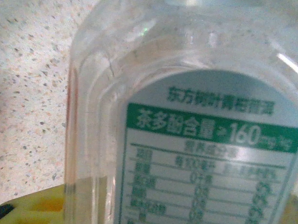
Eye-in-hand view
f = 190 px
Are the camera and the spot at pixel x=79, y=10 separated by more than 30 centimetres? No.
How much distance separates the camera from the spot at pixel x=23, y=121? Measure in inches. Approx. 4.8 inches.
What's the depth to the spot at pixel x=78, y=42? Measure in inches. Approx. 4.6 inches.
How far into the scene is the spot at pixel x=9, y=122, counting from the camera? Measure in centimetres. Approx. 12.2 centimetres.
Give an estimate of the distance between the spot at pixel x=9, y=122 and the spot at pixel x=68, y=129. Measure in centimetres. Approx. 3.9 centimetres.
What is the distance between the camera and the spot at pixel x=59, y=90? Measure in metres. Approx. 0.120 metres.
